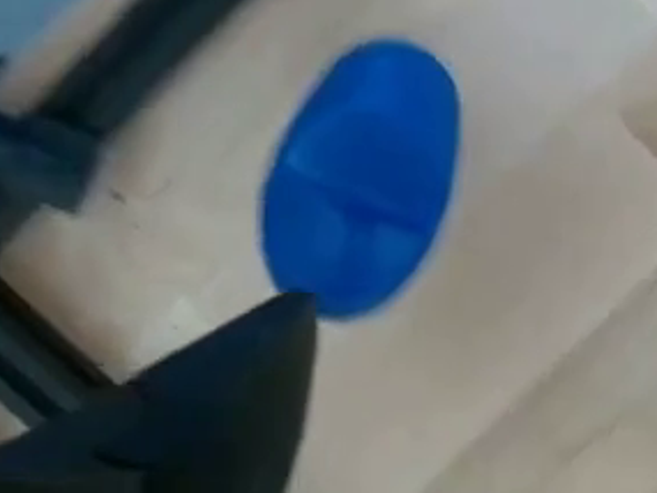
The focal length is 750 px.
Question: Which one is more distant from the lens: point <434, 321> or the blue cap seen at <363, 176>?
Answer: point <434, 321>

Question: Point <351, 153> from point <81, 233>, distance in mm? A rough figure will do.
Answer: 140 millimeters

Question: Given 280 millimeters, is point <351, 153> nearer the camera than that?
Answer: yes

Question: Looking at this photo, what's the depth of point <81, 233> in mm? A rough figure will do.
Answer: 267 millimeters

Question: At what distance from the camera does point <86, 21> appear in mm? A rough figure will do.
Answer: 244 millimeters

